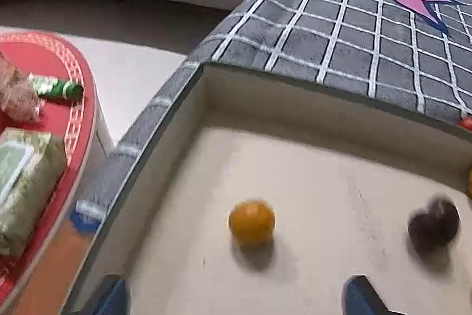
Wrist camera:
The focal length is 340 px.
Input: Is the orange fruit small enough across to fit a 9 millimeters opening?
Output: No
